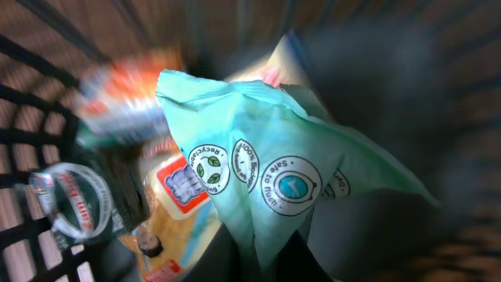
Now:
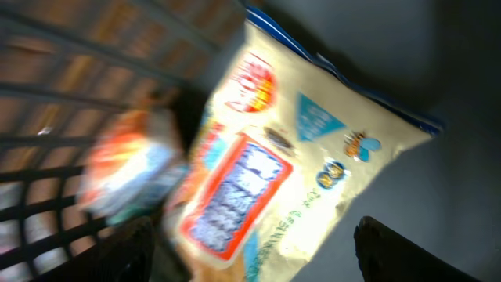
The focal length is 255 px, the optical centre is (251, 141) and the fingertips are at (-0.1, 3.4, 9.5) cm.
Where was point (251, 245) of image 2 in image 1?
[206, 209]
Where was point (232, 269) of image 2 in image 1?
[183, 222]
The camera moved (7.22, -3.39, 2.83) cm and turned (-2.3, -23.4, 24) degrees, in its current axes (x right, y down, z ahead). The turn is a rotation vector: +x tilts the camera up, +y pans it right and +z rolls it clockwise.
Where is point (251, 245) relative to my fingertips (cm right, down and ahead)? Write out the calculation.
Match in image 1: (206, 209)
Lens distortion: small
Corrected for the turn = (206, 209) rotated by (2.3, 23.4, -24) degrees = (339, 191)
Shift in x = 339 - 251 = 88 px
Pixels from centre = 339 - 251 = 88 px
Depth = (focal length · move right - pixels from centre · move ahead) / shift = (255 · 7.22 - 88 · 2.83) / 88 = (1841.1 - 249.04) / 88 = 1592.06 / 88 = 18.1 cm
Right of the camera = (x - centre x) · depth / focal length = (251 - 251) · 18.1 / 255 = 0.0 cm
Down from the camera = (y - centre y) · depth / focal length = (245 - 141) · 18.1 / 255 = 7.4 cm
Offset = (right, down, depth) - fingertips = (0.0, 7.4, 18.1) - (-0.1, 3.4, 9.5) = (0.1, 4.0, 8.6) cm
Would closing now pinch that exact spot? no
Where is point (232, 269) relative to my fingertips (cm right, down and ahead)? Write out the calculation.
Match in image 1: (183, 222)
Lens distortion: small
Corrected for the turn = (183, 222) rotated by (2.3, 23.4, -24) degrees = (323, 210)
Shift in x = 323 - 232 = 91 px
Pixels from centre = 323 - 251 = 72 px
Depth = (focal length · move right - pixels from centre · move ahead) / shift = (255 · 7.22 - 72 · 2.83) / 91 = (1841.1 - 203.76) / 91 = 1637.34 / 91 = 18.0 cm
Right of the camera = (x - centre x) · depth / focal length = (232 - 251) · 18.0 / 255 = -1.3 cm
Down from the camera = (y - centre y) · depth / focal length = (269 - 141) · 18.0 / 255 = 9.0 cm
Offset = (right, down, depth) - fingertips = (-1.3, 9.0, 18.0) - (-0.1, 3.4, 9.5) = (-1.2, 5.6, 8.5) cm
Would closing now pinch that exact spot? no
